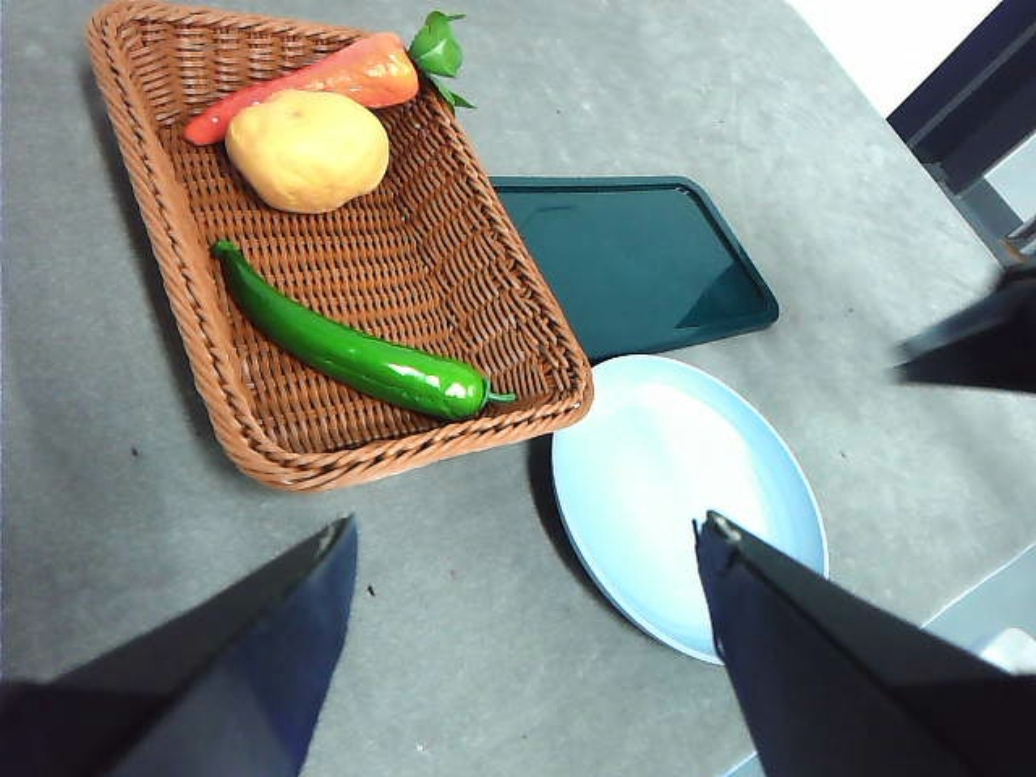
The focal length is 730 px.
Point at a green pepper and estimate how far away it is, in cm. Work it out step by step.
Location: (441, 387)
Endpoints: (227, 281), (478, 412)
Apparent span = sqrt((478 - 227)^2 + (412 - 281)^2) = 283 px
Actual span: about 14.5 cm
Depth = focal length * actual span / apparent span = 730 * 14.5 / 283 = 37.4 cm
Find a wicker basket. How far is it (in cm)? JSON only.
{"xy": [423, 263], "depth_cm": 45.9}
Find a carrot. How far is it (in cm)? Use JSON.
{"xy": [373, 72], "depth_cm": 44.2}
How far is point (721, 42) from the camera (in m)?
0.889
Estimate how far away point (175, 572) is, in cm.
31.4
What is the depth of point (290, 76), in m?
0.433
